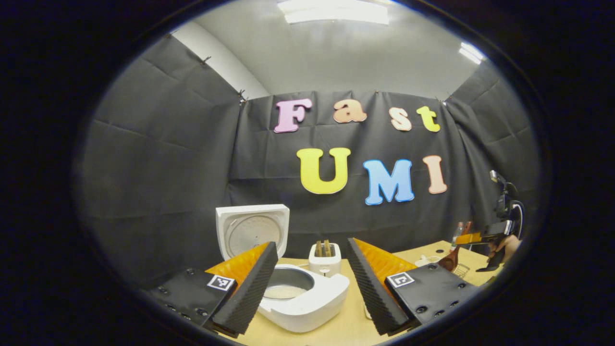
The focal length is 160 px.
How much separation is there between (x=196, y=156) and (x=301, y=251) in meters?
0.942

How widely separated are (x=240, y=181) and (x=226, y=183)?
11.7 centimetres

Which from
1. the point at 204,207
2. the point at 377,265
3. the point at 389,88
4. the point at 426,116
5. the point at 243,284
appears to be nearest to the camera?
the point at 243,284

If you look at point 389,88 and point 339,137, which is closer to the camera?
point 339,137

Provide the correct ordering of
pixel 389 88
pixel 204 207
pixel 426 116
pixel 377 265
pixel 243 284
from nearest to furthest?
pixel 243 284
pixel 377 265
pixel 204 207
pixel 426 116
pixel 389 88

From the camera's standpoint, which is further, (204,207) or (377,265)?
(204,207)

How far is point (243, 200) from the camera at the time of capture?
100.1 centimetres

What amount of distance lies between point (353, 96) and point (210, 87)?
114.5cm

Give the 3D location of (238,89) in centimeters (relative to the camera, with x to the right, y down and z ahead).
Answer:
(-72.1, -101.4, 122.9)

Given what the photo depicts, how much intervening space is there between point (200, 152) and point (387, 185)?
1.197 m

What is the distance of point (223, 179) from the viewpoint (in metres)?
0.999

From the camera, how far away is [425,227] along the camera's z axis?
2.306 ft

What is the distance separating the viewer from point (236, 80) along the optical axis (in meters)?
1.758

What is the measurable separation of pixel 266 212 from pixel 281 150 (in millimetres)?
673

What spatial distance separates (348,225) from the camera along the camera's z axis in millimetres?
857

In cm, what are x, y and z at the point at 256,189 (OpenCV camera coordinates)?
(-35.7, 11.0, 100.7)

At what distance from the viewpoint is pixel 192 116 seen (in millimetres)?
687

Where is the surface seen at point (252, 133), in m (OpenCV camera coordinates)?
(-0.450, -0.381, 1.137)

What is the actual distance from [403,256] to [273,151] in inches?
46.09

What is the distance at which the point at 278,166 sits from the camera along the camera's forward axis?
1025 mm

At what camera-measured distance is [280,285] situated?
45.3cm

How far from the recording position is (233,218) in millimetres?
387

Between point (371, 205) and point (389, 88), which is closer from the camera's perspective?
point (371, 205)
